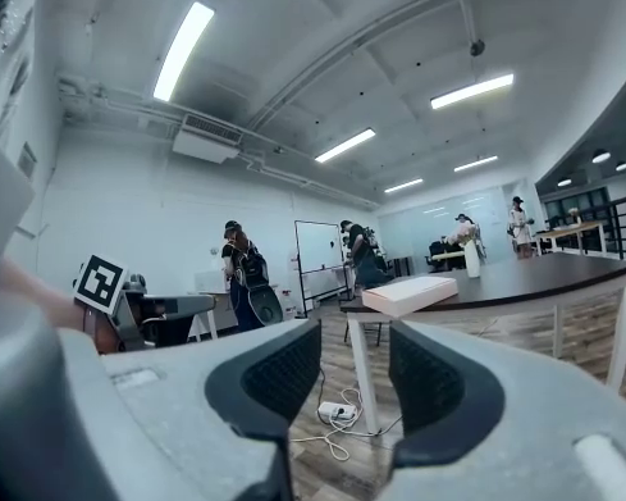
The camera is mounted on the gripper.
**Question:** Distance of the spot at pixel (237, 94) from the lens?
1: 3.7 meters 2: 8.6 meters 3: 2.4 meters 4: 5.7 meters
**Answer:** 3

**Question:** how far away is the folder at (410, 292) from the camera in this shot
1: 0.6 meters 2: 1.1 meters 3: 0.4 meters
**Answer:** 1

**Question:** Quick one: depth of the spot at pixel (283, 288)?
1: 8.0 meters 2: 4.1 meters
**Answer:** 2

